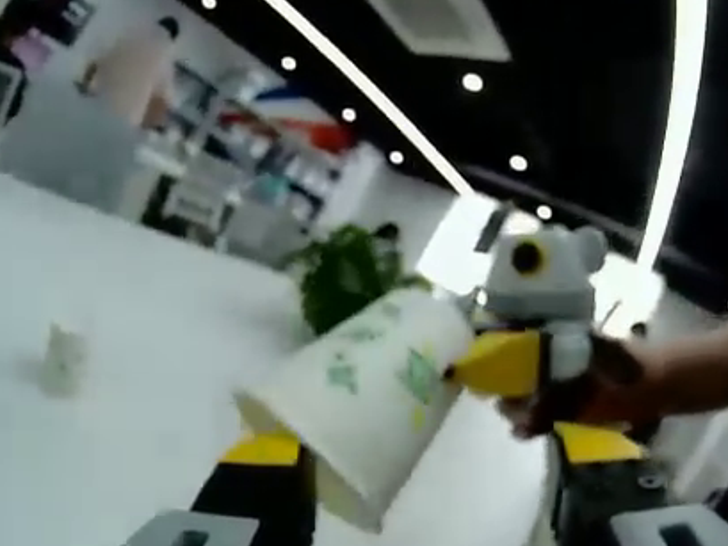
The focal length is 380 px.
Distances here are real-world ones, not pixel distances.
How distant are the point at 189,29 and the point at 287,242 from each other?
11.579 ft

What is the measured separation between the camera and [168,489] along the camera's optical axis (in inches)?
11.60

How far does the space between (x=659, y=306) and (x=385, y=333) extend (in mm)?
5744

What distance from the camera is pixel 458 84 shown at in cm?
370.7

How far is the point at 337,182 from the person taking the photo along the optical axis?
6.439m

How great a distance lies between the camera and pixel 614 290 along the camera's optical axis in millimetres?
4577

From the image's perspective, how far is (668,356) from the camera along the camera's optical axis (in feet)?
0.765

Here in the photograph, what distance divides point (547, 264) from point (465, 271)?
5.635 meters

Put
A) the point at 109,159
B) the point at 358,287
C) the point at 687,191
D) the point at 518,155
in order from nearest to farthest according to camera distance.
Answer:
1. the point at 358,287
2. the point at 109,159
3. the point at 687,191
4. the point at 518,155

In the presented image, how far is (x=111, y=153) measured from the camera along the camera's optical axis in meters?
0.889

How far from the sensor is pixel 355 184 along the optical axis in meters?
6.603

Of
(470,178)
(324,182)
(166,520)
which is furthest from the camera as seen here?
(324,182)

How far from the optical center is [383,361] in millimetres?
122

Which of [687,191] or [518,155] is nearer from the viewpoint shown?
[687,191]

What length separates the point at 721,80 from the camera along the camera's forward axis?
1.348 m

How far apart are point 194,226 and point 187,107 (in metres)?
2.598

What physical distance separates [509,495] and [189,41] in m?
5.562

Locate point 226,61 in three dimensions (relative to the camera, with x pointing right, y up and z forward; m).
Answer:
(-2.030, 2.909, 4.479)

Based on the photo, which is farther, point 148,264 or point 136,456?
point 148,264

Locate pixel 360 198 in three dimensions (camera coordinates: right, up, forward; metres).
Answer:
(-0.078, 1.351, 6.809)

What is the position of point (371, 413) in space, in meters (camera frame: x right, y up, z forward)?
(0.001, -0.042, 0.109)

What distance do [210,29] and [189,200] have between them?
320.6 cm

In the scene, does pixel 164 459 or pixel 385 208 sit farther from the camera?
pixel 385 208
